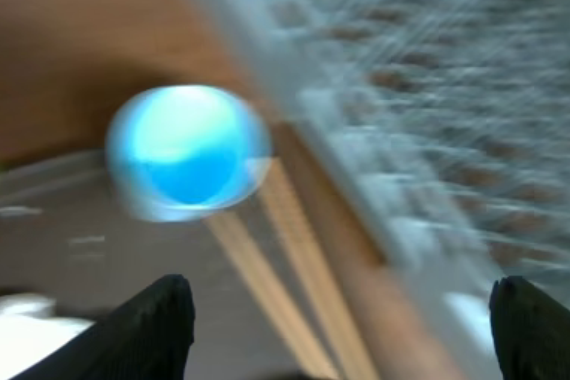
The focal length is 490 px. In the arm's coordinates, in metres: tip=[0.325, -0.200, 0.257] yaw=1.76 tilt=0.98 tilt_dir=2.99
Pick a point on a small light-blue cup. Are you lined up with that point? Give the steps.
Small light-blue cup: pixel (188, 139)
Spot straight below the gripper: (159, 339)
Offset right in the image ≈ -0.009 m (measured parallel to the ground, though from here the point appears right of the landing spot)
Offset up in the image ≈ 0.117 m
Image right, in the arm's axes = (cos(yaw), sin(yaw)) = (cos(1.76), sin(1.76)) = (-0.188, 0.982)
Image up, in the arm's axes = (-sin(yaw), cos(yaw)) = (-0.982, -0.188)
Move = offset right × image right + offset up × image up = -0.009 × (-0.188, 0.982) + 0.117 × (-0.982, -0.188) = (-0.113, -0.031) m
New position = tip + move = (0.325, -0.200) + (-0.113, -0.031) = (0.212, -0.231) m
Length of the move = √((-0.113)² + (-0.031)²) = 0.117 m
Lined up (within 0.02 m)? 0.117 ≥ 0.02, so no
